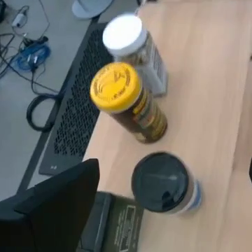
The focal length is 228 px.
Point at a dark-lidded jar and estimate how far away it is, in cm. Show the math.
Pixel: (159, 183)
Opposite edges: (166, 153), (166, 213)
Size in the image = 213 - 153 = 60 px
Actual size ≈ 4.3 cm
Distance from the camera = focal length · actual size / size in the image = 228 · 4.3 / 60 = 16.3 cm
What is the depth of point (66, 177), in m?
0.081
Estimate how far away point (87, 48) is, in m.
0.836
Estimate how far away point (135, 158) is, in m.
0.292
